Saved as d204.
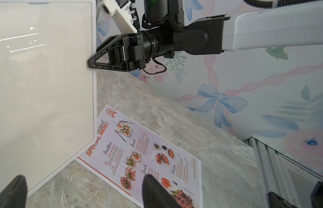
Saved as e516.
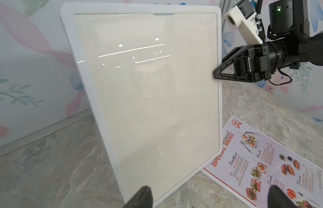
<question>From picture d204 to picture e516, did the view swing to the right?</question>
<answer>no</answer>
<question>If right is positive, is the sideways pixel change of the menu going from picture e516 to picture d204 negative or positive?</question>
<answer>negative</answer>
